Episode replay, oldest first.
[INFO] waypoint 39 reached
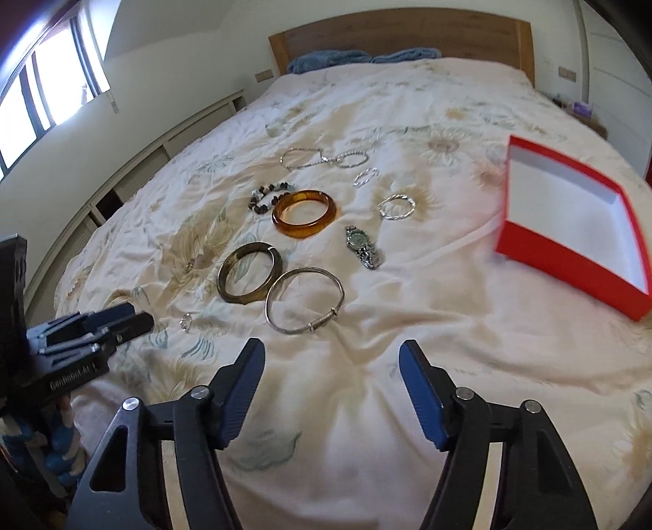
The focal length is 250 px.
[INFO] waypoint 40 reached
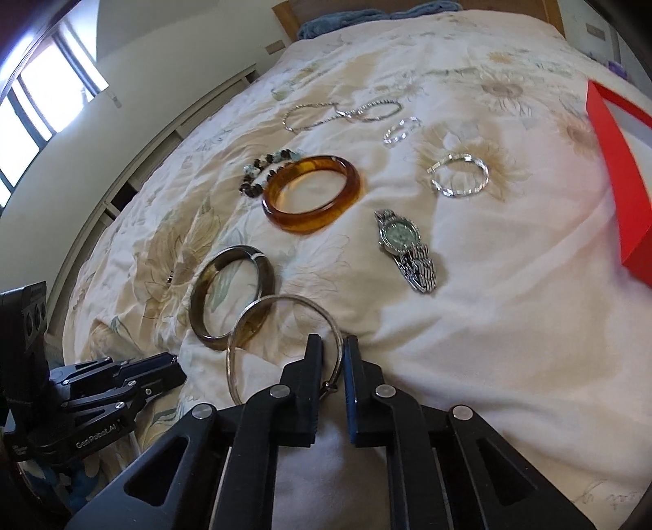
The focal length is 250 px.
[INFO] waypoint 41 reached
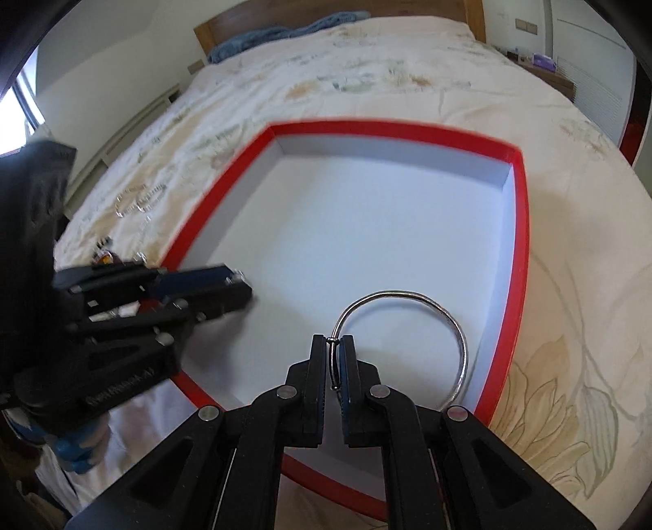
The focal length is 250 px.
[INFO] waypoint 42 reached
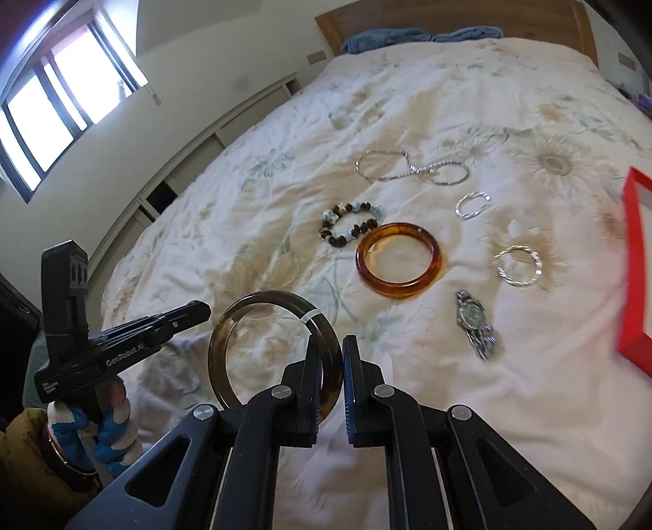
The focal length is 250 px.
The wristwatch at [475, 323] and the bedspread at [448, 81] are 0.618 m apart.
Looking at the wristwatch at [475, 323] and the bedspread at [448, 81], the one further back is the bedspread.
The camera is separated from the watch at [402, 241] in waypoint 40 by 0.133 m.
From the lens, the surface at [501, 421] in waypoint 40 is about 0.070 m away.
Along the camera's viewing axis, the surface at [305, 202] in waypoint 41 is 0.182 m out.
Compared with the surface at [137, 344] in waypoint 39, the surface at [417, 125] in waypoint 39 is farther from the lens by 0.201 m.
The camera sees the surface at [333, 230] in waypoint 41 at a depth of 0.163 m.
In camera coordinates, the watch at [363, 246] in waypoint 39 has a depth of 0.242 m.
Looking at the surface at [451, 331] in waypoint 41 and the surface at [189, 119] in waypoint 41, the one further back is the surface at [189, 119] in waypoint 41.
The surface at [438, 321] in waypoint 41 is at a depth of 0.123 m.
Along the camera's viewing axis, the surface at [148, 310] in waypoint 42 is 0.346 m out.
